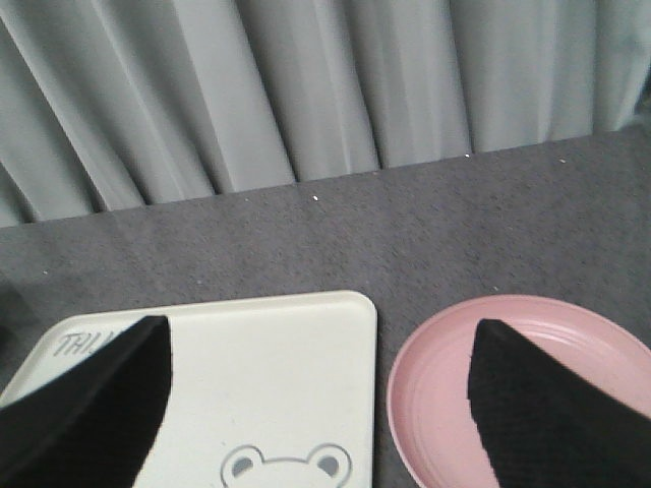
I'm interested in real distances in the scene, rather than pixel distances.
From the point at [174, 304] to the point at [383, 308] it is 24.8 cm.
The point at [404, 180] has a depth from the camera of 69.2 cm.
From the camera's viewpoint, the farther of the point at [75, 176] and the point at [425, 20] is the point at [75, 176].
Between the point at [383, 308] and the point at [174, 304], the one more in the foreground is the point at [383, 308].
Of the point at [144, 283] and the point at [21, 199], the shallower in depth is the point at [144, 283].
